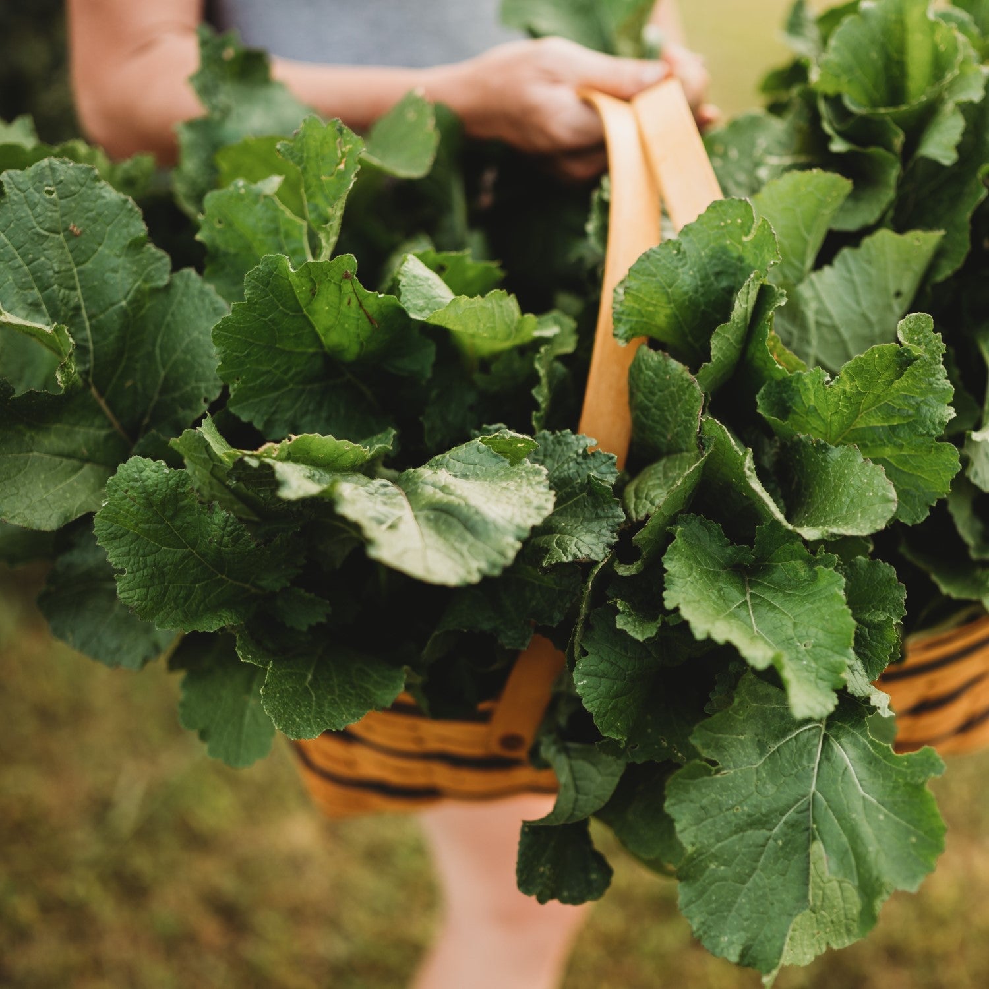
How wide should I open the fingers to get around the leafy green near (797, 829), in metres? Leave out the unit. 0.111
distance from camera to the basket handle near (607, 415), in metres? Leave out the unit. 0.666
